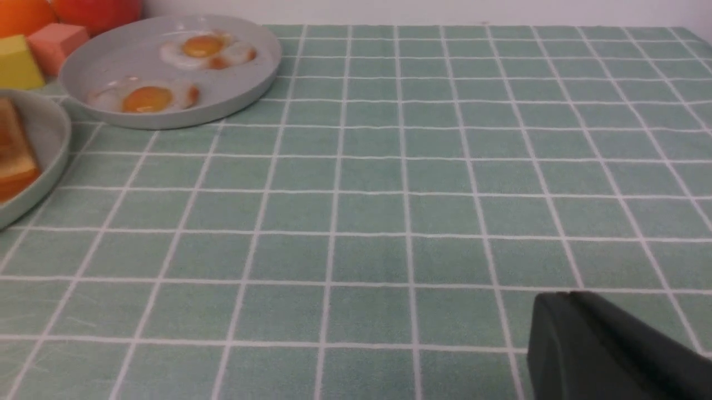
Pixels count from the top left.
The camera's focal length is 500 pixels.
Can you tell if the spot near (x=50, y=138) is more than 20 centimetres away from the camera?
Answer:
Yes
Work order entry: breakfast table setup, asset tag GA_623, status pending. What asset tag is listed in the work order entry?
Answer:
GA_623
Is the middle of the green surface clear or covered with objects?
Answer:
The middle of the green surface is clear.
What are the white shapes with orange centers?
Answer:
They look like fried eggs.
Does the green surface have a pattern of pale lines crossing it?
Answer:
Yes, pale lines form a grid across the green surface.
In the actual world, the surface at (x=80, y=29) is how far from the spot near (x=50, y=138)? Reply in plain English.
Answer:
The spot near (x=50, y=138) lies at a distance from the surface at (x=80, y=29) of about 14.0 centimetres.
